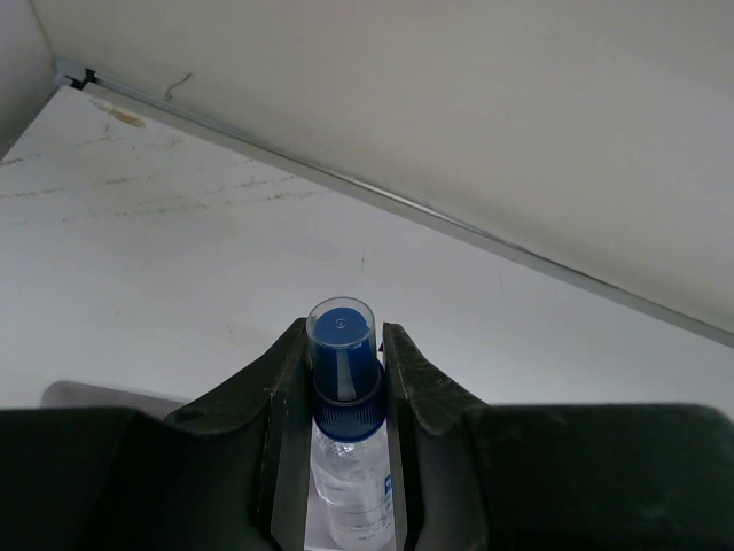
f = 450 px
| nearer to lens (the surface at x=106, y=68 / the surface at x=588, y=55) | surface at x=588, y=55 |
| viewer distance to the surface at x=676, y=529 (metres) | 0.029 |
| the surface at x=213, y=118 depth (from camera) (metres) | 0.431 |
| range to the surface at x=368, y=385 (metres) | 0.120 |
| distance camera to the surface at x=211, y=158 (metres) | 0.400 |
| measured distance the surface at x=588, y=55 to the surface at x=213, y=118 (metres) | 0.327 |
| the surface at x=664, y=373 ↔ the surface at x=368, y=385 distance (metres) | 0.489 |
